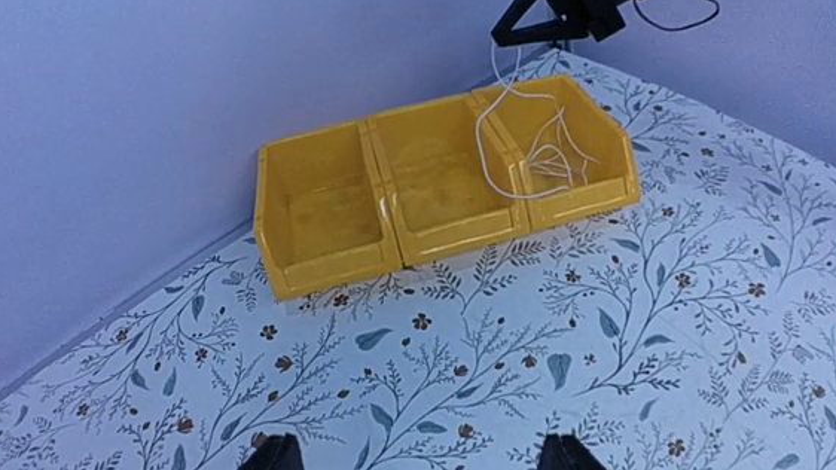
Does the yellow plastic bin located at column 323, row 228 come in wider than 200 millimeters?
No

Could you work out how the yellow three-compartment bin located at column 383, row 194 must move to reach the yellow plastic bin located at column 323, row 228, in terms of the camera's left/right, up/down and forward/back? (Unit: mm)
70 to the left / 35 down / 87 forward

